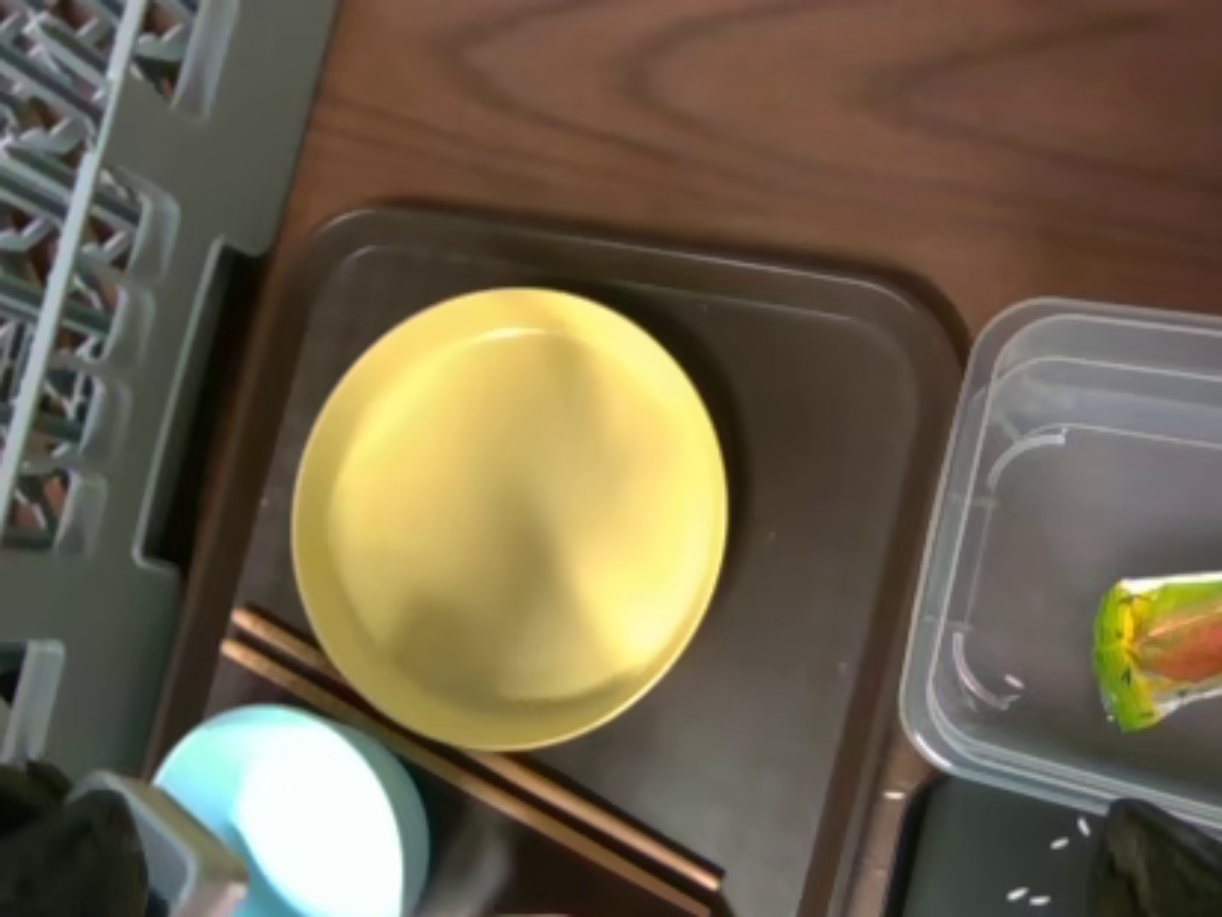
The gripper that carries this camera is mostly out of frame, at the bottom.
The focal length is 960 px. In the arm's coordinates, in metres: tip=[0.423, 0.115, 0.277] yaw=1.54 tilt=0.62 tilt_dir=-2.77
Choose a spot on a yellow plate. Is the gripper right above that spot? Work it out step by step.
Yellow plate: pixel (510, 516)
Spot straight below the gripper: (808, 721)
Offset right in the picture ≈ -0.121 m
Offset up in the picture ≈ 0.081 m
Picture right, in the arm's axes = (cos(yaw), sin(yaw)) = (cos(1.54), sin(1.54)) = (0.031, 1.000)
Picture up, in the arm's axes = (-sin(yaw), cos(yaw)) = (-1.000, 0.031)
Move = offset right * picture right + offset up * picture up = -0.121 * (0.031, 1.000) + 0.081 * (-1.000, 0.031) = (-0.085, -0.118) m
New position = tip + move = (0.423, 0.115) + (-0.085, -0.118) = (0.338, -0.003) m
Distance to move = sqrt((-0.085)^2 + (-0.118)^2) = 0.145 m
Lined up (within 0.02 m)? 0.145 >= 0.02, so no
